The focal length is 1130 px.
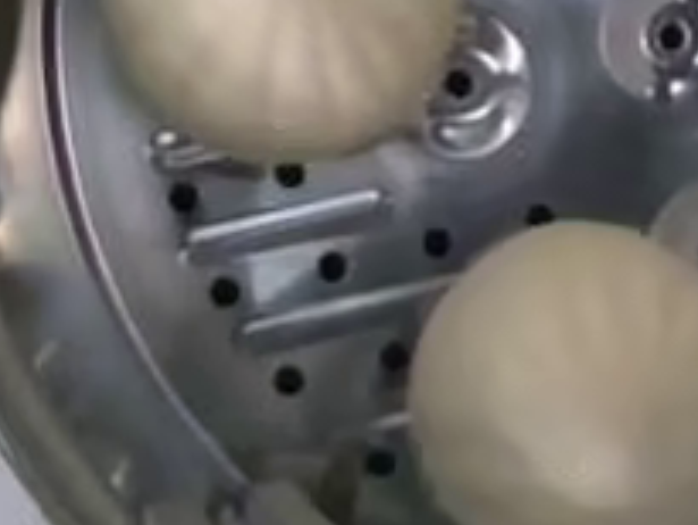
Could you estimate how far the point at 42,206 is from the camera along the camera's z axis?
0.24 meters

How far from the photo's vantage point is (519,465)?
23.4 cm

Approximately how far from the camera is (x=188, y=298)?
259 mm

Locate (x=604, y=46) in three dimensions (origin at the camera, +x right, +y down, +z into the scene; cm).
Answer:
(5.7, -4.8, 24.5)

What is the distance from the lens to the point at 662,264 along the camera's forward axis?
0.24 metres

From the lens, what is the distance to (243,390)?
0.26 metres

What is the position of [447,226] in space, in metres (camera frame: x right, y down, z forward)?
(0.023, -0.008, 0.254)

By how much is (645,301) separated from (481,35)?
0.229 ft

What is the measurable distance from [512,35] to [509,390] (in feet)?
0.26

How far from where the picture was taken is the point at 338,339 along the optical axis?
0.844 ft

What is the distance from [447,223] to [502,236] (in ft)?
0.04

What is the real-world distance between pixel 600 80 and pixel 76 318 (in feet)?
0.40

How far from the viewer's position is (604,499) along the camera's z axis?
0.23m

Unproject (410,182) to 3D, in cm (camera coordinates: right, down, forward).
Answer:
(1.5, -1.8, 25.5)

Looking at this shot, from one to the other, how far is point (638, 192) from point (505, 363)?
0.161 ft

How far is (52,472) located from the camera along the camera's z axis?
0.20 meters

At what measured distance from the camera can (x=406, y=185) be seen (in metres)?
0.26
